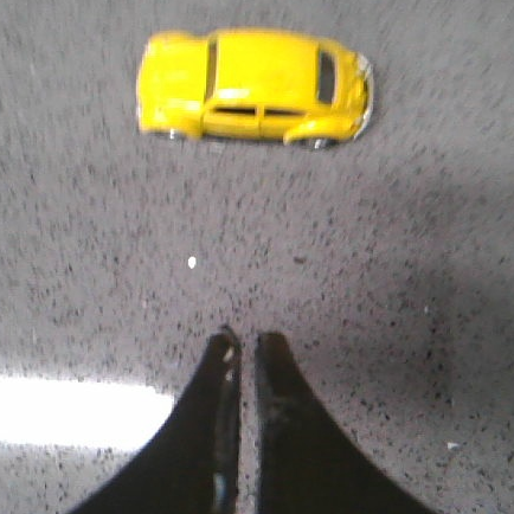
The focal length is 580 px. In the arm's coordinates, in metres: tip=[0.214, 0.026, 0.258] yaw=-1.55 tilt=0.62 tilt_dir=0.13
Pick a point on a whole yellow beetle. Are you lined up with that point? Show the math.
Whole yellow beetle: pixel (252, 89)
Spot straight below the gripper: (267, 372)
Error right in the picture ≈ -0.001 m
Error up in the picture ≈ 0.117 m
Picture right, in the arm's axes = (cos(yaw), sin(yaw)) = (cos(-1.55), sin(-1.55)) = (0.021, -1.000)
Picture up, in the arm's axes = (-sin(yaw), cos(yaw)) = (1.000, 0.021)
Move = error right × picture right + error up × picture up = -0.001 × (0.021, -1.000) + 0.117 × (1.000, 0.021) = (0.117, 0.003) m
New position = tip + move = (0.214, 0.026) + (0.117, 0.003) = (0.331, 0.029) m
Length of the move = √(0.117² + 0.003²) = 0.117 m
Lined up (within 0.02 m)? 0.117 ≥ 0.02, so no
